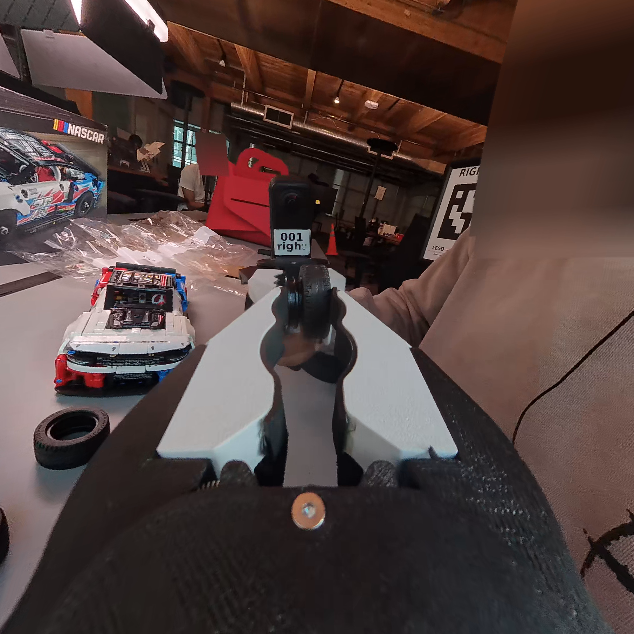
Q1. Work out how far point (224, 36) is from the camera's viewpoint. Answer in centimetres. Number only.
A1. 329.6

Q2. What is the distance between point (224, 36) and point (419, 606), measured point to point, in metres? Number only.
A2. 4.781

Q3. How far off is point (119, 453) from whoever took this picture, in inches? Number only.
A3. 2.4

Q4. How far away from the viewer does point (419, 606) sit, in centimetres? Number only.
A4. 4.0

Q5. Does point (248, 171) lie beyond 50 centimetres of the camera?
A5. Yep.

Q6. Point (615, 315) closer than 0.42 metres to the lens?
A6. Yep.

